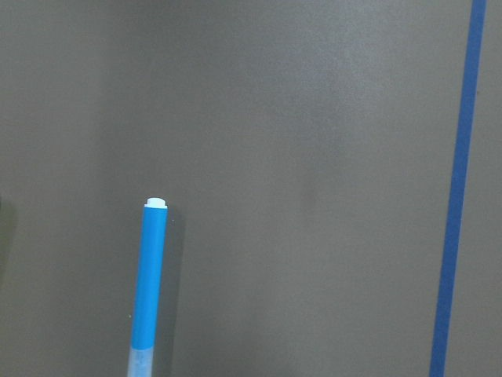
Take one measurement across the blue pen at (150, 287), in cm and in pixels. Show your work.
Actual span ≈ 1.4 cm
Opposite edges: (136, 286), (159, 289)
Apparent span = √((159 − 136)² + (289 − 286)²) = 23 px
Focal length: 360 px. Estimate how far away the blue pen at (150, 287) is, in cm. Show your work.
Distance = focal length × actual span ÷ apparent span = 360 × 1.4 ÷ 23 = 21.9 cm
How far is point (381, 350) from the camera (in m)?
0.246
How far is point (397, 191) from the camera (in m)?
0.250
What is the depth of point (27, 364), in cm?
24.5
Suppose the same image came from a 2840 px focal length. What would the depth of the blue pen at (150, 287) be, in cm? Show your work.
Distance = focal length × actual span ÷ apparent span = 2840 × 1.4 ÷ 23 = 172.9 cm
